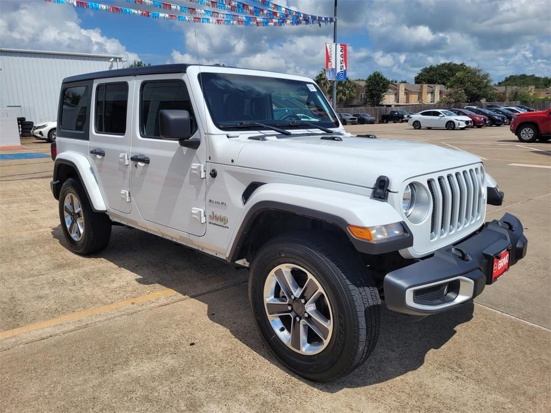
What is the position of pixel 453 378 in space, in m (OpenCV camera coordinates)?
(1.12, 1.08, 2.88)

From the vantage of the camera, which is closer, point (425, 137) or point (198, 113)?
point (198, 113)

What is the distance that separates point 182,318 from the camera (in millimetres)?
3670

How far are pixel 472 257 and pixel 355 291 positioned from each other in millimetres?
763

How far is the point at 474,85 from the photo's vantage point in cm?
6819

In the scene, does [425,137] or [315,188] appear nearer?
[315,188]

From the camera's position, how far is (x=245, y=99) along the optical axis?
3.73 m

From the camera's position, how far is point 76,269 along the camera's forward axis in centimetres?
478

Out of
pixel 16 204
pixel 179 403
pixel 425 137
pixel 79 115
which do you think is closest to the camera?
pixel 179 403

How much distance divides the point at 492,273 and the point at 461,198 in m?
0.54

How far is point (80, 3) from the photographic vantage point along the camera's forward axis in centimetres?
1063

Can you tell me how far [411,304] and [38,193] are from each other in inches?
332

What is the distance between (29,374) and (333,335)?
76.3 inches

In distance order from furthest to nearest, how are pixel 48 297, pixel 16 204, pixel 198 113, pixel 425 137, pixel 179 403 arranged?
pixel 425 137
pixel 16 204
pixel 48 297
pixel 198 113
pixel 179 403

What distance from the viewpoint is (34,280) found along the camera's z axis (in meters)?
4.48

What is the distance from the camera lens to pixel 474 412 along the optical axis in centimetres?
256

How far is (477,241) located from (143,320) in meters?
2.52

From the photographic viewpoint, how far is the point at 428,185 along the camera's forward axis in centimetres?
272

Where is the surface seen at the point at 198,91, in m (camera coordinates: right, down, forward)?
(-0.58, -0.88, 3.48)

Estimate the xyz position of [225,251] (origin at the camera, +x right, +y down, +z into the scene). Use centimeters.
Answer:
(-36, 32, 329)

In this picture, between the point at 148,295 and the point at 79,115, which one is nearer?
the point at 148,295

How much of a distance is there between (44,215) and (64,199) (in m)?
2.32

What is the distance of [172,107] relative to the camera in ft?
12.2
